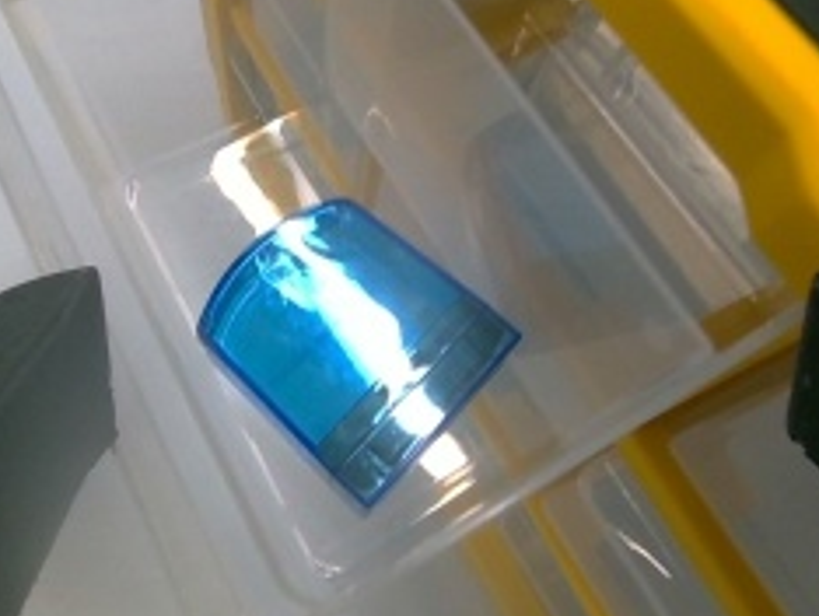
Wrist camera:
The estimated width of the blue translucent case at [341, 327] is 5.7cm.
